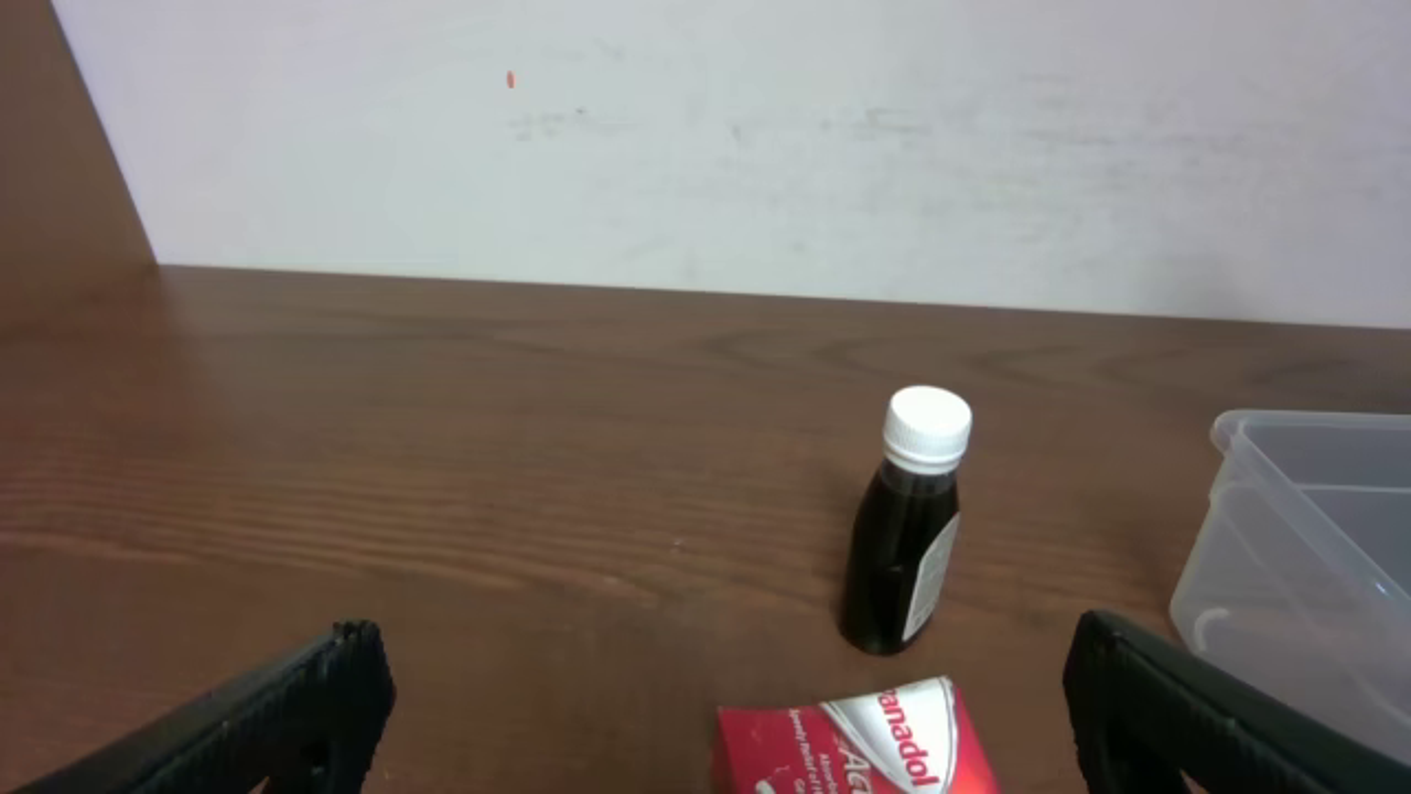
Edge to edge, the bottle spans 1.5 inches.
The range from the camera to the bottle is 10.5 inches.
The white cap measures 1.1 inches across.
